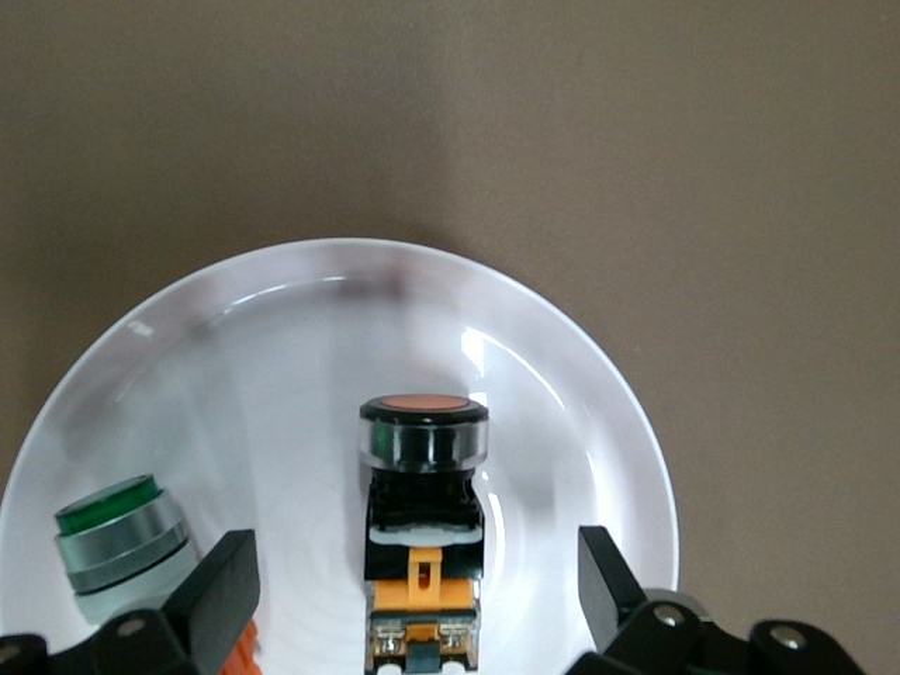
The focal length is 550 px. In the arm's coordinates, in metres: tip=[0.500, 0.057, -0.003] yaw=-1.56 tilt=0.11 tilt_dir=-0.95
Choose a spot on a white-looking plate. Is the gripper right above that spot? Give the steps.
White-looking plate: at (227, 390)
Where the gripper would land: (417, 537)
Offset right in the image ≈ -0.051 m
Offset up in the image ≈ 0.048 m
Image right, in the arm's axes = (cos(yaw), sin(yaw)) = (cos(-1.56), sin(-1.56)) = (0.011, -1.000)
Image up, in the arm's axes = (-sin(yaw), cos(yaw)) = (1.000, 0.011)
Move = offset right * image right + offset up * image up = -0.051 * (0.011, -1.000) + 0.048 * (1.000, 0.011) = (0.047, 0.052) m
Goal = tip + move = (0.500, 0.057) + (0.047, 0.052) = (0.547, 0.109) m
Length of the move = sqrt(0.047^2 + 0.052^2) = 0.070 m
Lined up (within 0.02 m)? 0.070 >= 0.02, so no
